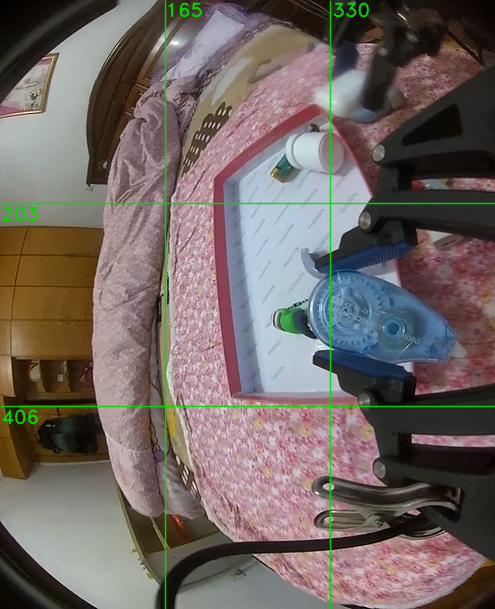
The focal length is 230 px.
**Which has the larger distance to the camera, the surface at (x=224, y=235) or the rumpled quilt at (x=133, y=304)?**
rumpled quilt at (x=133, y=304)

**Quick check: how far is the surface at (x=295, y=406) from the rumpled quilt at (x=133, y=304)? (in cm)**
56.6

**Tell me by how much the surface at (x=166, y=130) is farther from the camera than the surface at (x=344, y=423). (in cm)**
40.0

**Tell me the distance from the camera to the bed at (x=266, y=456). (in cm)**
23.0

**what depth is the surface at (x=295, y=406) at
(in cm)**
20.4

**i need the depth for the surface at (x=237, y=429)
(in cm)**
27.9

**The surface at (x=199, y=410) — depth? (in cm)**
36.1

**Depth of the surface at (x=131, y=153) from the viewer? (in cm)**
54.8

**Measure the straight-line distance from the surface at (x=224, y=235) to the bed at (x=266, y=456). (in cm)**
26.5

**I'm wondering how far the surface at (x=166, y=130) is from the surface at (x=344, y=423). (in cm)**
91.3

